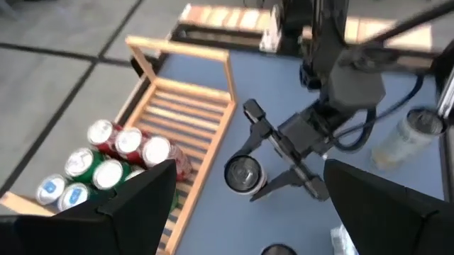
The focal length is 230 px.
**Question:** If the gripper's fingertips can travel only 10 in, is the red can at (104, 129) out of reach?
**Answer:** Yes.

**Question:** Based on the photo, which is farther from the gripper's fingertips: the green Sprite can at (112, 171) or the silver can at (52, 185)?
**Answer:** silver can

